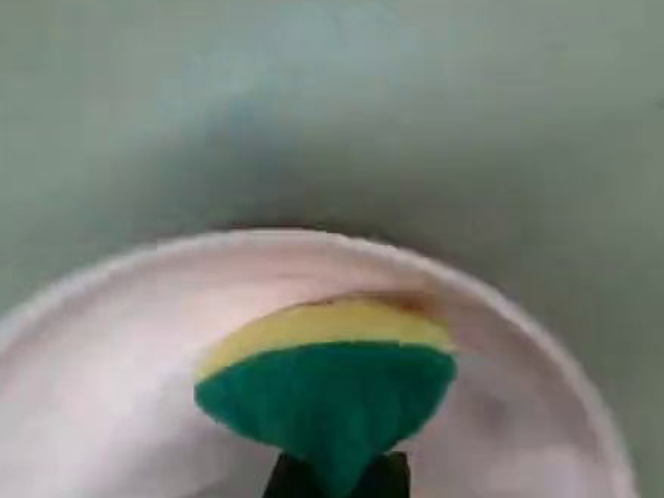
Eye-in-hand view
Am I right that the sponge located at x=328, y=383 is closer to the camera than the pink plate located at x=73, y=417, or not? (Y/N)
Y
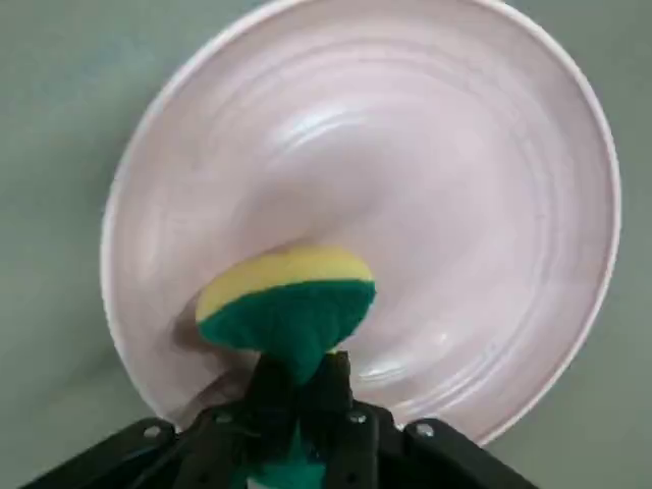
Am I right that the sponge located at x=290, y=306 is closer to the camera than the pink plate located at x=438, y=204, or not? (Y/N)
Y
